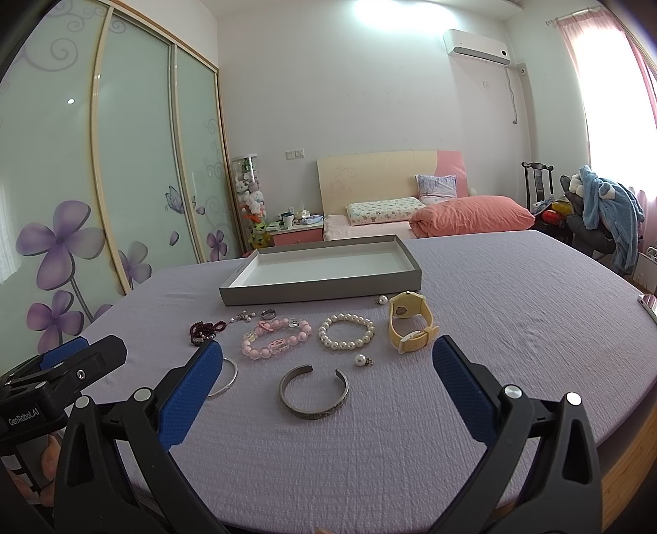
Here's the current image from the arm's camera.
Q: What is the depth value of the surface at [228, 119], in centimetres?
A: approximately 209.1 cm
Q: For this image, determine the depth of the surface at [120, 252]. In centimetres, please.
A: approximately 91.9 cm
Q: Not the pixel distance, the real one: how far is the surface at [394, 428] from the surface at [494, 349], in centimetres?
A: approximately 14.5 cm
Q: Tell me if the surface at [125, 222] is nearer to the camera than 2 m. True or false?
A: true
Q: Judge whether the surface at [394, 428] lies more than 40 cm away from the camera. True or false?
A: false
